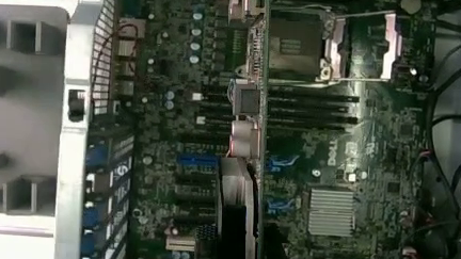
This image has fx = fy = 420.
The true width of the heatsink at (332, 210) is 4.6 cm.
